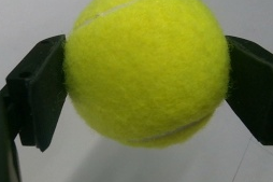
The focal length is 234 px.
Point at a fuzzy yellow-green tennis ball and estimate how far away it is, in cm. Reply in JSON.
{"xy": [147, 61], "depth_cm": 8.2}
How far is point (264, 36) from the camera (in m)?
0.282
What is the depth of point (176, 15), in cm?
8.5
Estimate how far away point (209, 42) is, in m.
0.088
